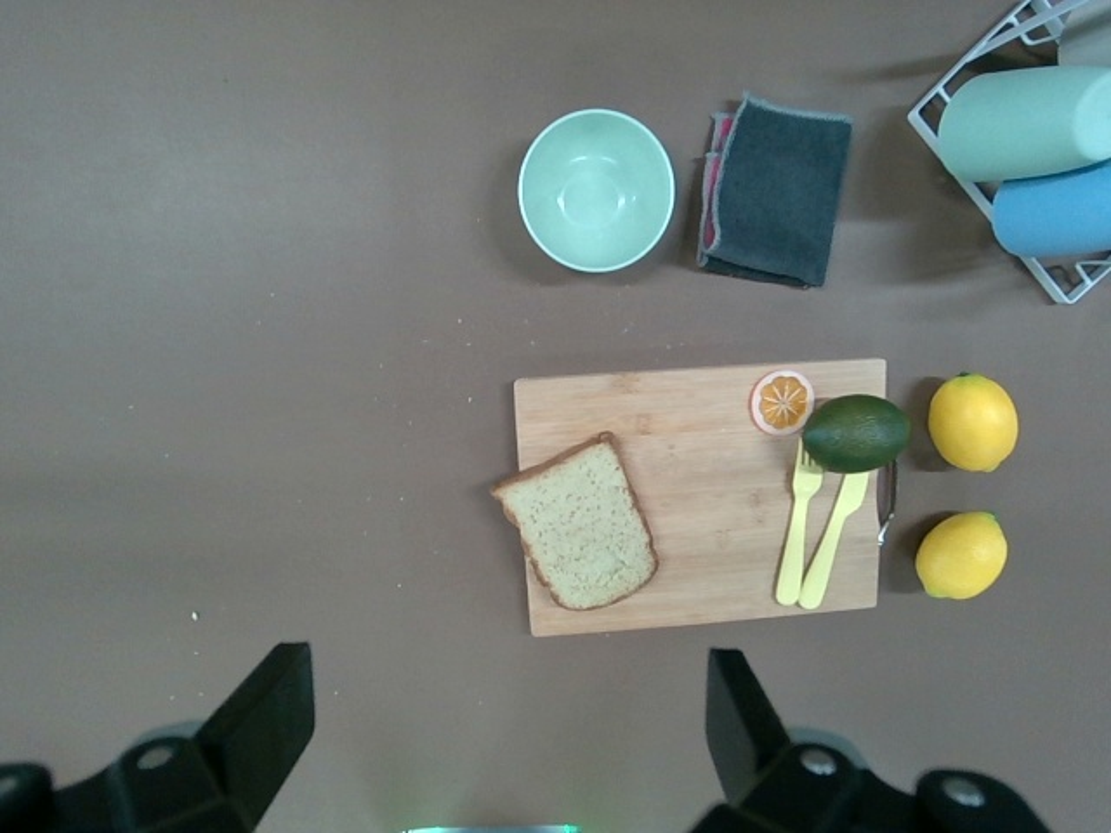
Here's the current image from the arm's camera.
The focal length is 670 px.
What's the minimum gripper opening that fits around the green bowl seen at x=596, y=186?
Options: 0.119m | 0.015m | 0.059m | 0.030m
0.119m
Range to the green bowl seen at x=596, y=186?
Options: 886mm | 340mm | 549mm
549mm
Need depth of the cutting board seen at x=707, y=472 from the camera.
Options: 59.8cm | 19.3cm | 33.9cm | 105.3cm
59.8cm
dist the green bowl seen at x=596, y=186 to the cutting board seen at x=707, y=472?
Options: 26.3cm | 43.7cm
26.3cm
